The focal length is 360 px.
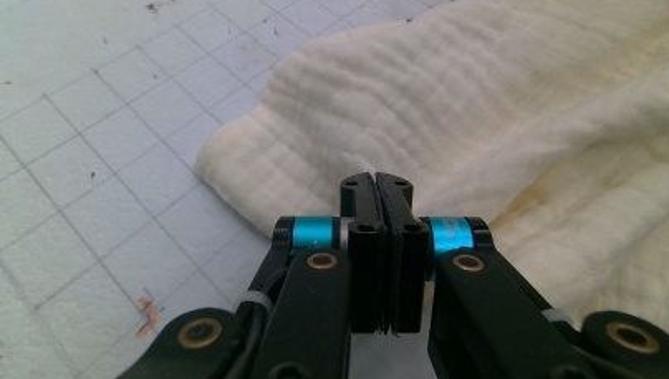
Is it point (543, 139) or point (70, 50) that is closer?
point (543, 139)

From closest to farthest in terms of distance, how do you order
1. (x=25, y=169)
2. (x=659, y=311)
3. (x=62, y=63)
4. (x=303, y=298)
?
(x=303, y=298) < (x=659, y=311) < (x=25, y=169) < (x=62, y=63)

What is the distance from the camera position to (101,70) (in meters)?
0.148

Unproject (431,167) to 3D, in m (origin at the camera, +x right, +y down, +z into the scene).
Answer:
(0.032, -0.007, 0.118)

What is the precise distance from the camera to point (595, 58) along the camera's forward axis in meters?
0.158

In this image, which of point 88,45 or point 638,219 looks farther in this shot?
point 88,45

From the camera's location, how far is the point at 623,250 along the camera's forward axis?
9.8 centimetres

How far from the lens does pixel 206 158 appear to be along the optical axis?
0.430ft

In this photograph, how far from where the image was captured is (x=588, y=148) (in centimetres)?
11.8

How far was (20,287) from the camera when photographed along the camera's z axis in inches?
4.28

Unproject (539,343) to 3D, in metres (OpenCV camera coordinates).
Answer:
(0.029, 0.022, 0.051)

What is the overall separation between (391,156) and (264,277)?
60mm

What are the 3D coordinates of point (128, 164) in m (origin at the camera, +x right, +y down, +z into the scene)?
(-0.074, -0.009, 0.129)

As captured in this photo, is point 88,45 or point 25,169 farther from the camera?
point 88,45

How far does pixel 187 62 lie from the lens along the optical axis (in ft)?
0.501

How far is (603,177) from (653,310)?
41 millimetres

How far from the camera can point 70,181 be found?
0.125 meters

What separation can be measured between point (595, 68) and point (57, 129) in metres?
0.221

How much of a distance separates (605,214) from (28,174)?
18.7cm

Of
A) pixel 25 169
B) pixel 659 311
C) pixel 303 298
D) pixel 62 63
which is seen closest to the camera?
pixel 303 298

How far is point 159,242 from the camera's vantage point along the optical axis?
117mm

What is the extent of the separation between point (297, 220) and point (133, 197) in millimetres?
73

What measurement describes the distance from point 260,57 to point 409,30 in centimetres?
6.4
